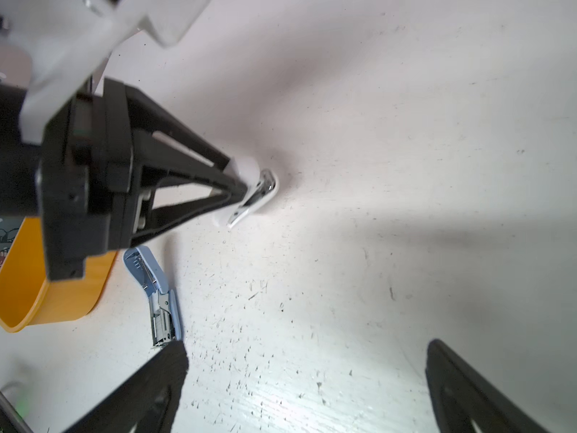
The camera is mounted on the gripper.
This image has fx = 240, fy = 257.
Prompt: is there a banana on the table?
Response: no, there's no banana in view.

Prompt: dist the spot at pixel column 186, row 176 to the white worktop at column 410, row 188? No need to be exact.
Response: About 16 centimeters

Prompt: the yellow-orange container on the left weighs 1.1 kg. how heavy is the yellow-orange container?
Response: 1.1 kg

Prompt: In this photo, does the white worktop at column 410, row 188 lie less than 10 centimeters from the point the shot was taken from?
Response: No

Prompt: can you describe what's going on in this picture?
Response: a black robot gripper reaches in from the left over a scuffed white surface, with a small white object at its fingertips. a blue and silver stapler-like thing and a yellow-orange container sit on the left side. two dark, blurry shapes poke in along the bottom edge.

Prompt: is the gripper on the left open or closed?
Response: mostly closed, around a small white object

